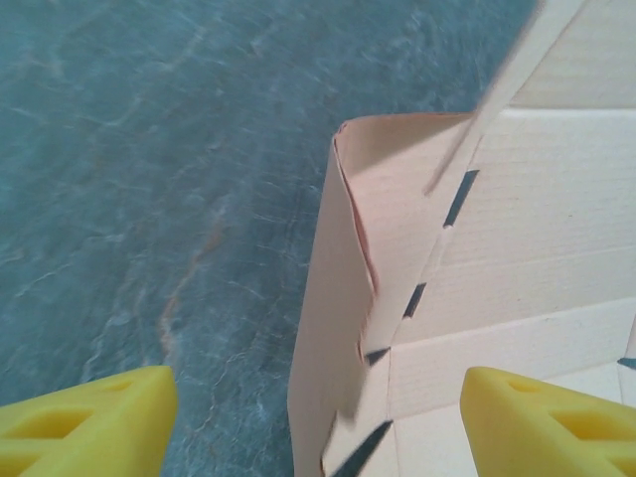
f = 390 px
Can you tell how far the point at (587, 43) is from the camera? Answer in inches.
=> Somewhere near 3.3 inches.
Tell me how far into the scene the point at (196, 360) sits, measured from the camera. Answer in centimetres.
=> Maybe 21.3 centimetres.
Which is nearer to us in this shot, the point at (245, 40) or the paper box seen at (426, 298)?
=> The paper box seen at (426, 298) sits closer.
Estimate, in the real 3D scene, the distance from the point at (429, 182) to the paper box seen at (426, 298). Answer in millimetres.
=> approx 55 millimetres
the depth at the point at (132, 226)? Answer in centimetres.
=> The camera is 23.4 centimetres from the point at (132, 226).
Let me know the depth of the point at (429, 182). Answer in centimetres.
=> I'd say 9.9 centimetres.
